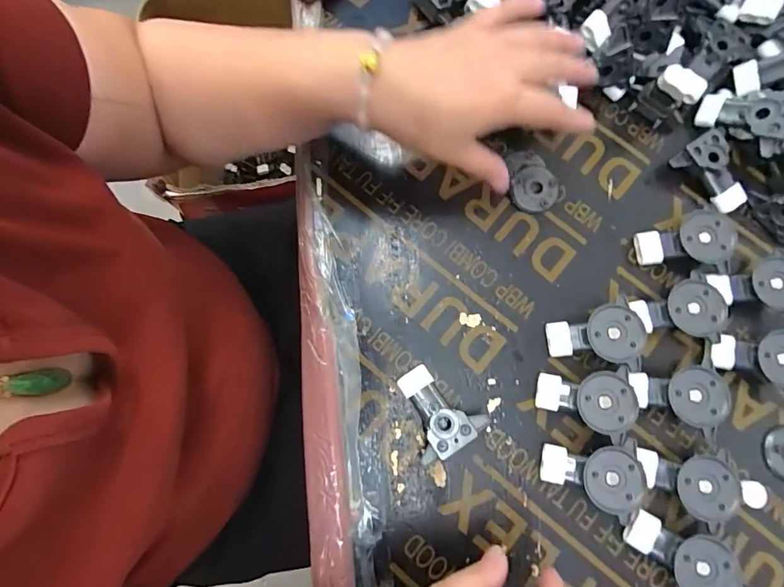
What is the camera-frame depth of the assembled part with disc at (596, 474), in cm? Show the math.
Opposite edges: (543, 444), (644, 498)
True size across the line of sight ≈ 8.4 cm
Size in pixels = √((644 − 543)² + (498 − 444)²) = 115 px
Focal length ≈ 430 px
Distance from the camera = focal length × true size ÷ size in pixels = 430 × 8.4 ÷ 115 = 31.4 cm
